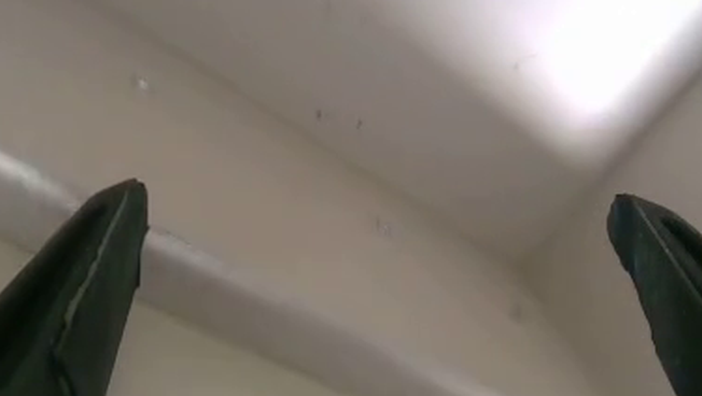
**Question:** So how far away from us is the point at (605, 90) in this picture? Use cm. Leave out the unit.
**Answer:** 27.6

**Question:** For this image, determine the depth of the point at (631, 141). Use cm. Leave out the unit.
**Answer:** 28.6

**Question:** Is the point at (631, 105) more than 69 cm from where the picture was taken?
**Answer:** no

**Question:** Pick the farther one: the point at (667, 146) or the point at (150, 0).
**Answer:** point at (667, 146)

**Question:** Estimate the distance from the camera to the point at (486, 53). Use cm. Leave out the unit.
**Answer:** 26.1

